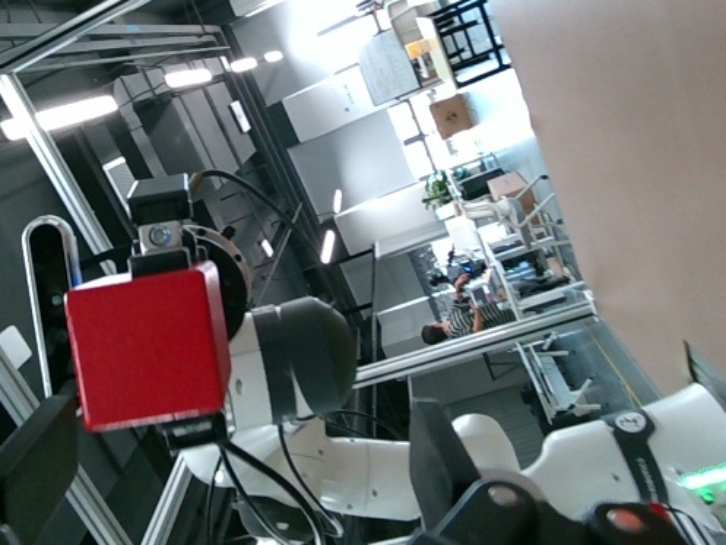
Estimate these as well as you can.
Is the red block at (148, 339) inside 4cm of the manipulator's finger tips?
No.
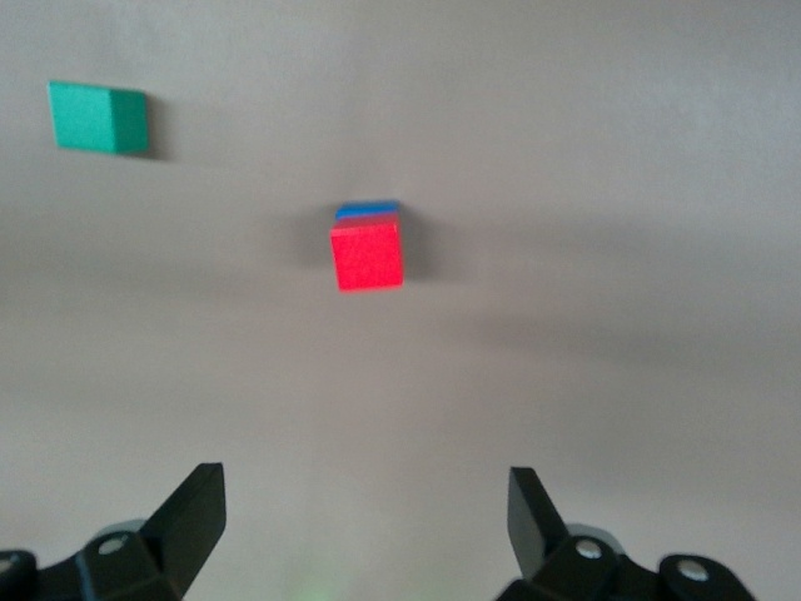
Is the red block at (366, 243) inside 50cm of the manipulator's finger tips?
Yes.
